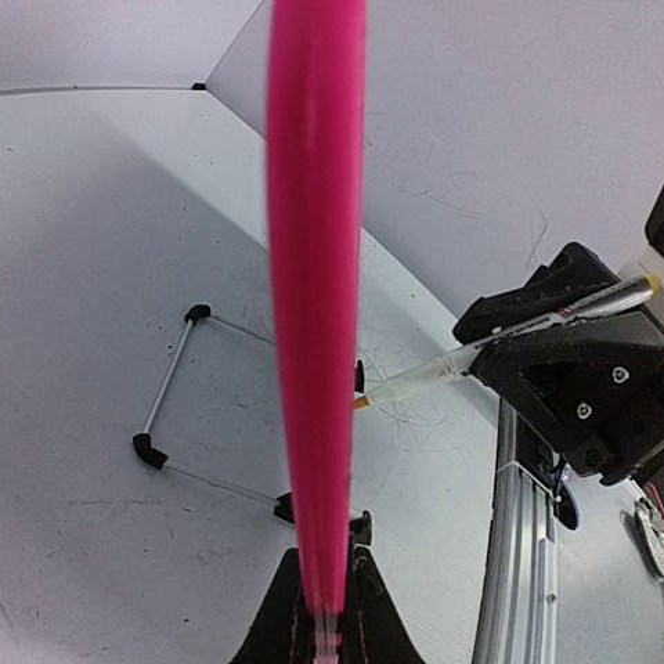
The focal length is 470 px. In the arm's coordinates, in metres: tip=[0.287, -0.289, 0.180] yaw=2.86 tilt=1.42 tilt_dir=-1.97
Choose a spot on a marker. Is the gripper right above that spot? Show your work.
Marker: pixel (624, 296)
Going straight down, the gripper lands at: (124, 659)
Gap right in the image ≈ 0.088 m
Gap up in the image ≈ 0.091 m
Image right, in the arm's axes = (cos(yaw), sin(yaw)) = (cos(2.86), sin(2.86)) = (-0.961, 0.278)
Image up, in the arm's axes = (-sin(yaw), cos(yaw)) = (-0.278, -0.961)
Move = gap right × image right + gap up × image up = 0.088 × (-0.961, 0.278) + 0.091 × (-0.278, -0.961) = (-0.110, -0.063) m
Goal = tip + move = (0.287, -0.289) + (-0.110, -0.063) = (0.177, -0.352) m
Distance to move = √((-0.110)² + (-0.063)²) = 0.127 m
Lined up (within 0.02 m)? 0.127 ≥ 0.02, so no
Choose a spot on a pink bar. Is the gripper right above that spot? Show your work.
Pink bar: pixel (317, 56)
Going straight down, the gripper lands at: (124, 659)
Gap right in the image ≈ -0.057 m (measured parallel to the ground, though from here the point appears right of the landing spot)
Gap up in the image ≈ -0.009 m (measured parallel to the ground, though from here the point appears above the landing spot)
Image right, in the arm's axes = (cos(yaw), sin(yaw)) = (cos(2.86), sin(2.86)) = (-0.961, 0.278)
Image up, in the arm's axes = (-sin(yaw), cos(yaw)) = (-0.278, -0.961)
Move = gap right × image right + gap up × image up = -0.057 × (-0.961, 0.278) + (-0.009) × (-0.278, -0.961) = (0.057, -0.007) m
Goal = tip + move = (0.287, -0.289) + (0.057, -0.007) = (0.344, -0.296) m
Distance to move = √(0.057² + (-0.007)²) = 0.057 m
Lined up (within 0.02 m)? 0.057 ≥ 0.02, so no
